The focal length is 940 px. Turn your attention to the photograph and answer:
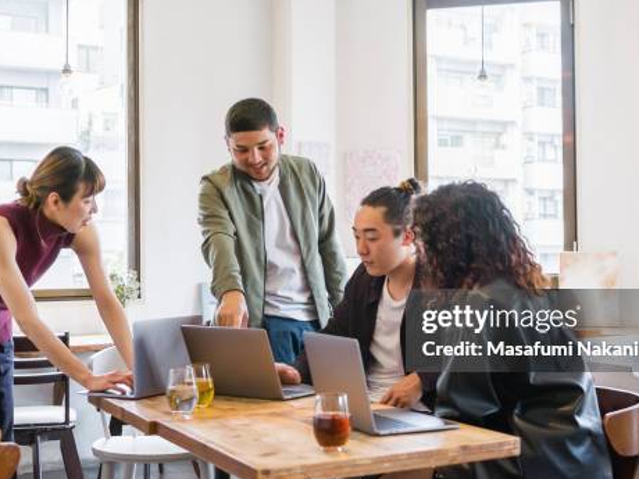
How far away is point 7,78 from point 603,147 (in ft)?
12.1

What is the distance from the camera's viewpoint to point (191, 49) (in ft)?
20.1

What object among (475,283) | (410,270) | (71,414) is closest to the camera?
(475,283)

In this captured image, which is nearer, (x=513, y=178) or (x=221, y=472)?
(x=221, y=472)

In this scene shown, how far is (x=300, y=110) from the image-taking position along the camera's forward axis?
6.10 metres

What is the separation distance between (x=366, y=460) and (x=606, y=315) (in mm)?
4426

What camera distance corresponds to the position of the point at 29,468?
517 centimetres

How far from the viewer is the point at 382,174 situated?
618 cm

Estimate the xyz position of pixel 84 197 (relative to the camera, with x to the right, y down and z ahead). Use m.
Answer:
(-0.67, -0.12, 2.70)

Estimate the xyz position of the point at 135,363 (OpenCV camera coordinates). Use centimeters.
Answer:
(-48, 32, 247)

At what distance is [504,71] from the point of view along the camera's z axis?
6.30 meters

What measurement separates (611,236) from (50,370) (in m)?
3.42

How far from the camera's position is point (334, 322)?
2860 mm

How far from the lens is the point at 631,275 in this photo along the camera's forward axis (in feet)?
18.9

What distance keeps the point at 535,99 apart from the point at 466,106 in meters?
0.46

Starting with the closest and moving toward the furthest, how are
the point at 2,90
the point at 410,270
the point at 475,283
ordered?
the point at 475,283 < the point at 410,270 < the point at 2,90

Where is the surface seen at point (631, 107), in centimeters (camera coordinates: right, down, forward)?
(193, -82, 581)

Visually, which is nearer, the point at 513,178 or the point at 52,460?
the point at 52,460

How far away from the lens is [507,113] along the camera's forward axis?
629cm

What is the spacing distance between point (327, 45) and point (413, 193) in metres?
3.64

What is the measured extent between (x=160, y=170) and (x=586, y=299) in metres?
2.80

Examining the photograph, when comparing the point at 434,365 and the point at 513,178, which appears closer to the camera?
the point at 434,365

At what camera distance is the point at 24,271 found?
2830 millimetres
